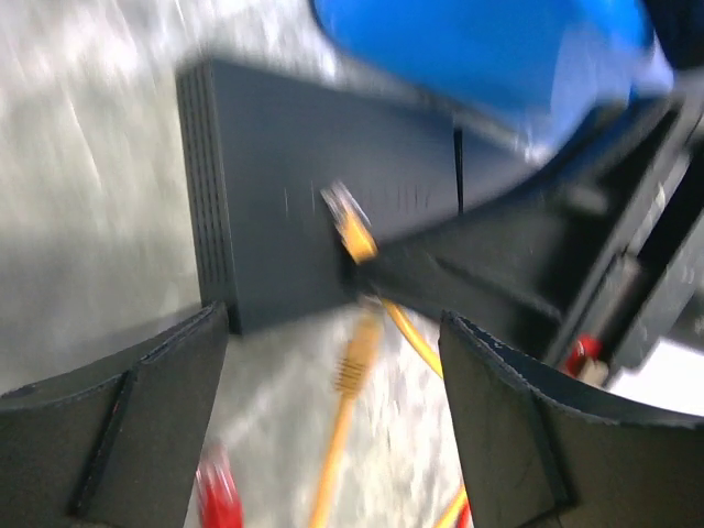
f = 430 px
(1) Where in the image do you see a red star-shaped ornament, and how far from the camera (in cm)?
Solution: not in view
(2) Give a pixel on a yellow plug, and its distance along the optical axis in cm.
Solution: 348,220, 18.0cm
